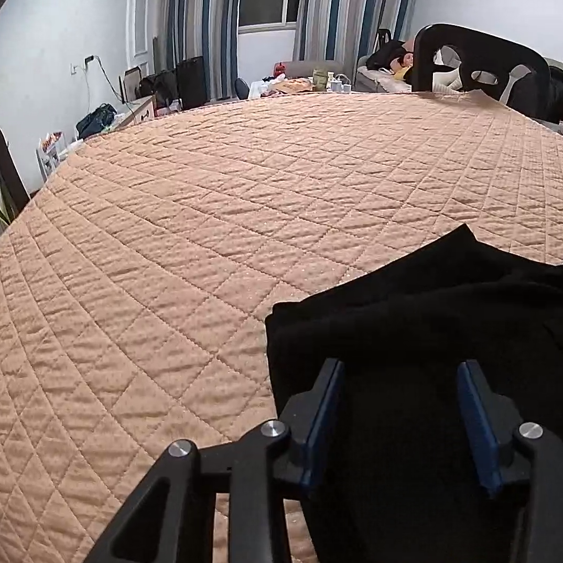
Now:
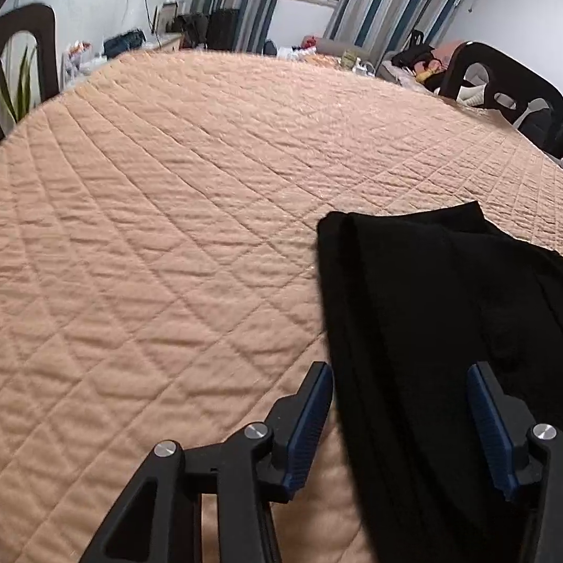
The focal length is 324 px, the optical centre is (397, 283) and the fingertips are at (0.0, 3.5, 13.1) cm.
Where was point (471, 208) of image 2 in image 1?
[462, 236]
